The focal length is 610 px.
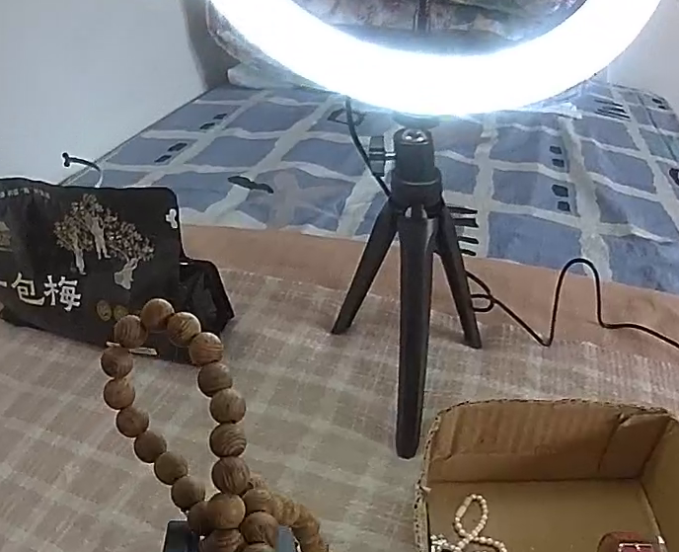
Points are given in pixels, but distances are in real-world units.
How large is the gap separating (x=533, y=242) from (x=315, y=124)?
458 mm

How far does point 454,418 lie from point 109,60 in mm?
854

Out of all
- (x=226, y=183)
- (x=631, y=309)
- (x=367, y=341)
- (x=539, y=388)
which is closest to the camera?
(x=539, y=388)

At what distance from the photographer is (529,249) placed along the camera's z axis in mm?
648

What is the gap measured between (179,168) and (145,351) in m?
0.457

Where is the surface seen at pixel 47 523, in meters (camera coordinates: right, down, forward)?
(-0.181, 0.154, 0.327)

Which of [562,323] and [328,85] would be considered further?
[562,323]

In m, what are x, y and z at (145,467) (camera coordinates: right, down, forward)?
(-0.127, 0.126, 0.372)

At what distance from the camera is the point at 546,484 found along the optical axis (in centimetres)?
35.8

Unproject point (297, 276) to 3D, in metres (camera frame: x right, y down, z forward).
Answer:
(-0.039, 0.000, 0.567)

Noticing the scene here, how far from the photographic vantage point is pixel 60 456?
14.81 inches

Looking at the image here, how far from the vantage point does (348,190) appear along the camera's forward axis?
762 millimetres

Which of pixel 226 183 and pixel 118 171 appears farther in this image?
pixel 118 171

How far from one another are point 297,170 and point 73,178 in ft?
1.164

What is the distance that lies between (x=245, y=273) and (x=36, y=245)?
19.6 centimetres

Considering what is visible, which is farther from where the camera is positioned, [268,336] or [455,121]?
[455,121]

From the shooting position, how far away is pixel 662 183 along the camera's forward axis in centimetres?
86.4

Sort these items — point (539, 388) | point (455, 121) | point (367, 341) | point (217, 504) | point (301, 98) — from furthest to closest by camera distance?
point (301, 98), point (455, 121), point (367, 341), point (539, 388), point (217, 504)

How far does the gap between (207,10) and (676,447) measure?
1.093 m

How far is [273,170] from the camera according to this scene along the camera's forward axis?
0.806m

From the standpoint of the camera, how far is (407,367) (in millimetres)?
393

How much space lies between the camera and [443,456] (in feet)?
1.170

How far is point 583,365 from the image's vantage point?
18.27 inches
